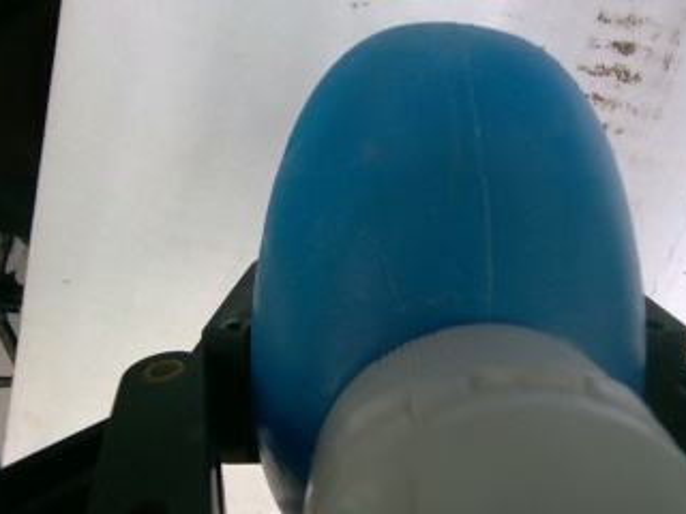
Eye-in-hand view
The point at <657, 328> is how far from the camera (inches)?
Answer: 3.4 inches
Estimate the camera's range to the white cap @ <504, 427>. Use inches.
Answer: 2.0 inches
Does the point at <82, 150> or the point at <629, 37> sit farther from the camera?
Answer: the point at <82, 150>
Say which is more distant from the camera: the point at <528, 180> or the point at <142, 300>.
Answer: the point at <142, 300>
